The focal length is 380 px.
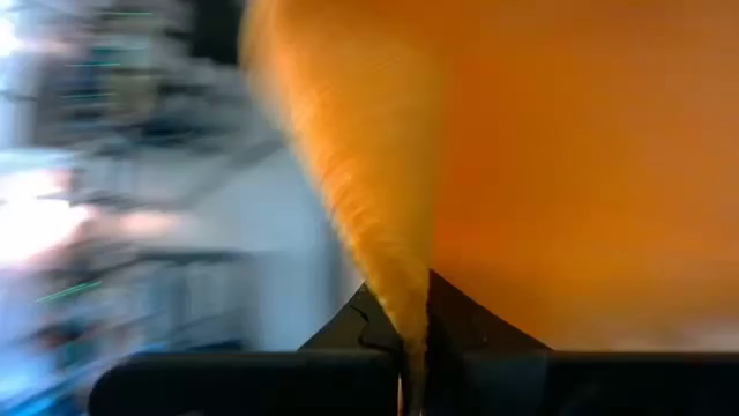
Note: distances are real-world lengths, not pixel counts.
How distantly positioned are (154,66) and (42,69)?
767mm

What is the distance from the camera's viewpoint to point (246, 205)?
3.15m

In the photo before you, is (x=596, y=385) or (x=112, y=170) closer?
(x=596, y=385)

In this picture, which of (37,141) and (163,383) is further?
(37,141)

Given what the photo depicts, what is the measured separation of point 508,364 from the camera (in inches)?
1.72

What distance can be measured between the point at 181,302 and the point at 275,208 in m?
1.09

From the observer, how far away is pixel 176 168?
3.26m

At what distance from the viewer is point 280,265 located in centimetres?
269.3

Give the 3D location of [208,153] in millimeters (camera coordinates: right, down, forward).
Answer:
(-1478, -524, 3366)

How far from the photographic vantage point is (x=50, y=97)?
288.1 centimetres

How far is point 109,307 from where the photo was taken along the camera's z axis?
275.2 centimetres

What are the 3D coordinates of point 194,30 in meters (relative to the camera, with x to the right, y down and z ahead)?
(-1.379, -1.402, 2.879)

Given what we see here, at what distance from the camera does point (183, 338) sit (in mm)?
2877

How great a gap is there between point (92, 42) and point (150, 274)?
191.6cm

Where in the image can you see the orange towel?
(403, 311)

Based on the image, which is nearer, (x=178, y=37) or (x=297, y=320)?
(x=297, y=320)

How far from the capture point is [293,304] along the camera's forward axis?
2535 millimetres

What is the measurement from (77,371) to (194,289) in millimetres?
930
